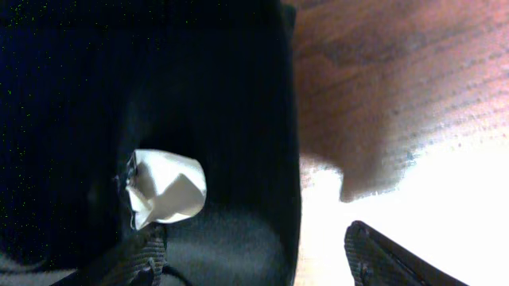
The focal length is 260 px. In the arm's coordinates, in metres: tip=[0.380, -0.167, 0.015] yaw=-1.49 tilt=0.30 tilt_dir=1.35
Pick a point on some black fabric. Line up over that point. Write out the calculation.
Black fabric: at (126, 79)
Spot straight below the gripper: (265, 209)
Offset right in the picture ≈ -0.062 m
Offset up in the picture ≈ 0.051 m
Picture right, in the arm's axes = (cos(yaw), sin(yaw)) = (cos(-1.49), sin(-1.49)) = (0.081, -0.997)
Picture up, in the arm's axes = (-sin(yaw), cos(yaw)) = (0.997, 0.081)
Move = offset right × picture right + offset up × picture up = -0.062 × (0.081, -0.997) + 0.051 × (0.997, 0.081) = (0.046, 0.066) m
New position = tip + move = (0.380, -0.167) + (0.046, 0.066) = (0.426, -0.101) m
Length of the move = √(0.046² + 0.066²) = 0.080 m
Lined up already (within 0.02 m)? 0.080 ≥ 0.02, so no
